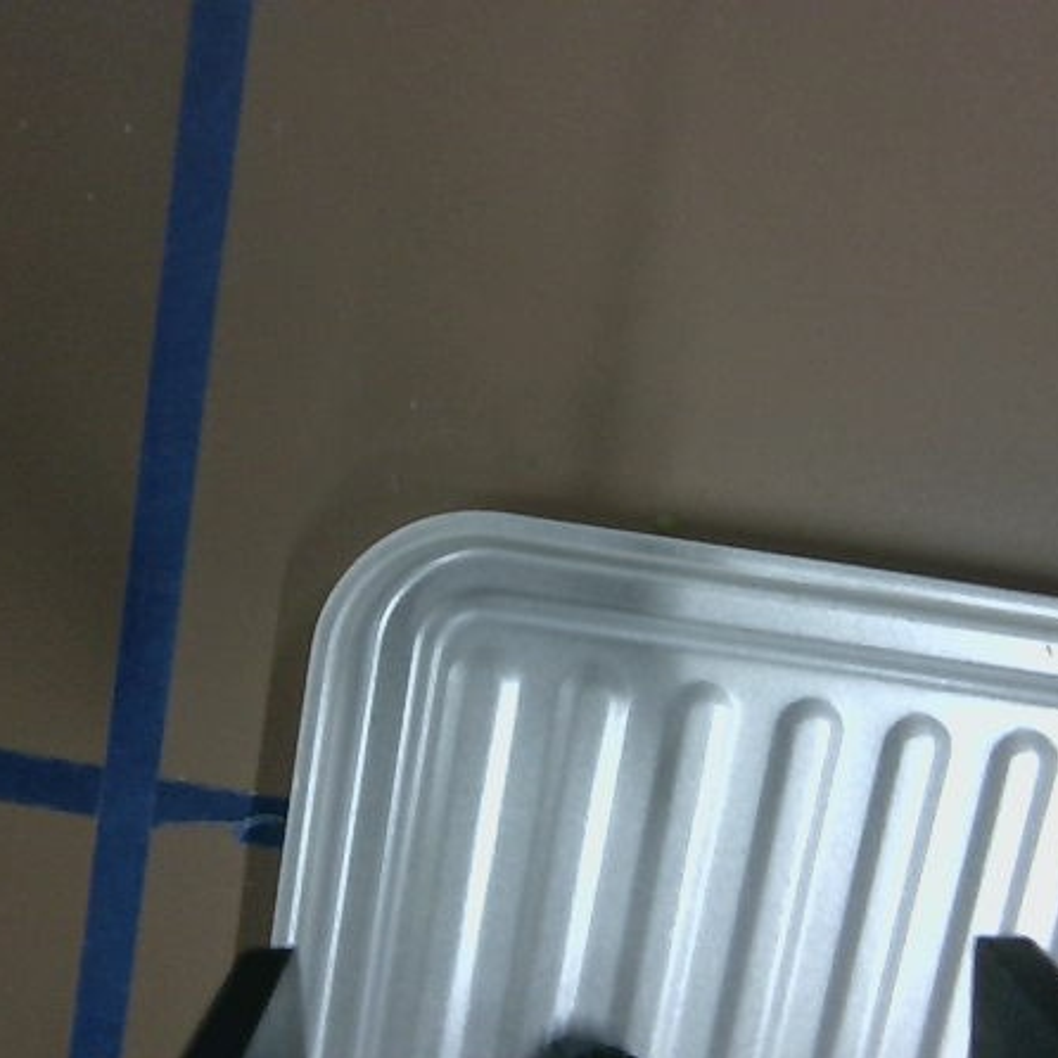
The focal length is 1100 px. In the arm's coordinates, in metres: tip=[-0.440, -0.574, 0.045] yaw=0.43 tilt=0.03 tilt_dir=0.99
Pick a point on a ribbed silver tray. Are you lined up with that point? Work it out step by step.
Ribbed silver tray: pixel (689, 805)
Where the gripper would land: (605, 854)
Error right in the image: about 0.016 m
Error up in the image: about 0.009 m
Image right, in the arm's axes = (cos(yaw), sin(yaw)) = (cos(0.43), sin(0.43)) = (0.909, 0.417)
Image up, in the arm's axes = (-sin(yaw), cos(yaw)) = (-0.417, 0.909)
Move = error right * image right + error up * image up = 0.016 * (0.909, 0.417) + 0.009 * (-0.417, 0.909) = (0.011, 0.015) m
New position = tip + move = (-0.440, -0.574) + (0.011, 0.015) = (-0.429, -0.559) m
Distance to move = sqrt(0.011^2 + 0.015^2) = 0.019 m
Lined up (within 0.02 m)? 0.019 < 0.02, so yes
